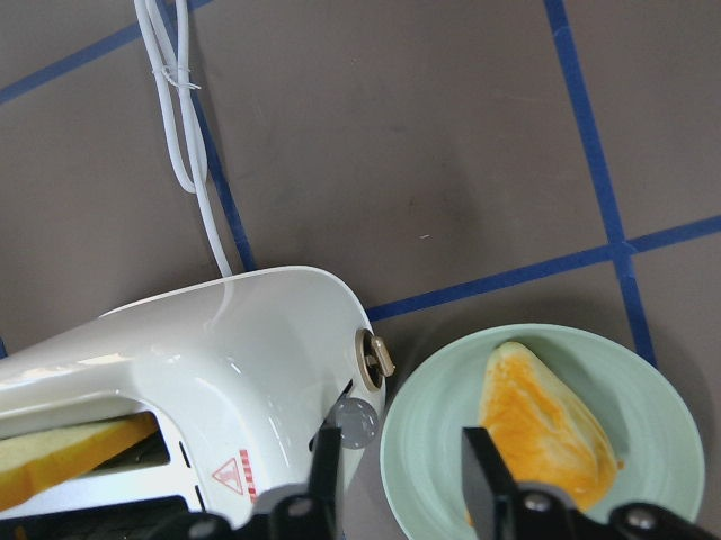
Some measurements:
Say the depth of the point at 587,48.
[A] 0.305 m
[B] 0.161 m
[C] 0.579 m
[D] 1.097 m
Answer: A
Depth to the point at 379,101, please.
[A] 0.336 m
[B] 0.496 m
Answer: A
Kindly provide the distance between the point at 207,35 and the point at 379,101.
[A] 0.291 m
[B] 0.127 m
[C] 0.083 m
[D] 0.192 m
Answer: B
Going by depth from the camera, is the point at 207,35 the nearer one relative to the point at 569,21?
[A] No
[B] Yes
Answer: A
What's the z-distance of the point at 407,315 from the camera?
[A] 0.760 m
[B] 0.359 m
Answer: B
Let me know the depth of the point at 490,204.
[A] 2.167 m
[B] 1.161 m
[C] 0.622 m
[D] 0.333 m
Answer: D
